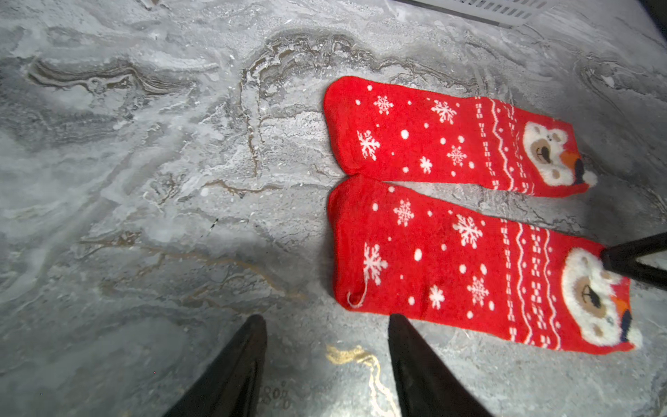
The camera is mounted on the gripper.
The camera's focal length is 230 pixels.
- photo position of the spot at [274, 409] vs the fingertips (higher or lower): lower
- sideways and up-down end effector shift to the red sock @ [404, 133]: right 6.1 cm / up 4.7 cm
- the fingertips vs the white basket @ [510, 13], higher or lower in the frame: lower
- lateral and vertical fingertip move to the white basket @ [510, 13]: right 19.8 cm / up 14.2 cm
